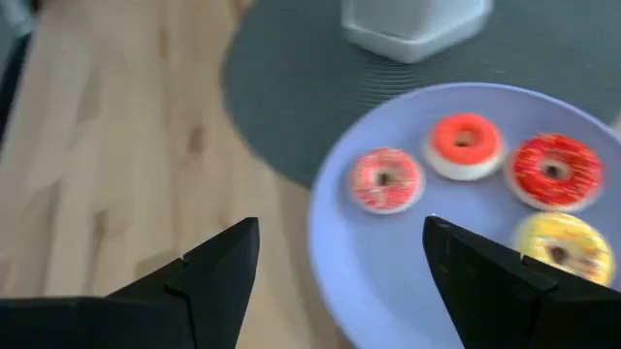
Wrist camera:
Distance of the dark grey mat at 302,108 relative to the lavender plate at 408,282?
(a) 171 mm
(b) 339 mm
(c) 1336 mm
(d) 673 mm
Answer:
a
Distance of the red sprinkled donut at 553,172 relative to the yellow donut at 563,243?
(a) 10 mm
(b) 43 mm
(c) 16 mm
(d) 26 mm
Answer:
b
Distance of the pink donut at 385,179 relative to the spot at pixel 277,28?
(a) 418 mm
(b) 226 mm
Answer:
b
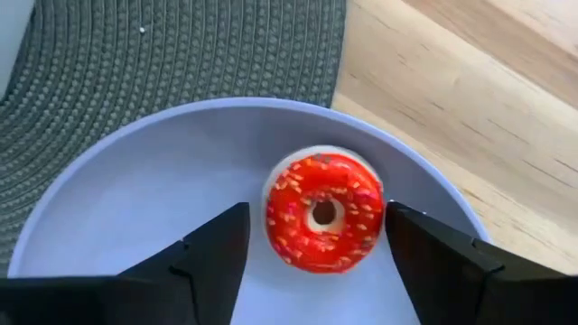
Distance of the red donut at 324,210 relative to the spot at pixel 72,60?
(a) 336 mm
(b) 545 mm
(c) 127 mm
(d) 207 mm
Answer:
c
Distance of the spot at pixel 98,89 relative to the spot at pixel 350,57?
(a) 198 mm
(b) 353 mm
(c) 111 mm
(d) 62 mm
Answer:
c
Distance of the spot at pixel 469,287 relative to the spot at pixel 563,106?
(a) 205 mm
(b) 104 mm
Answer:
b
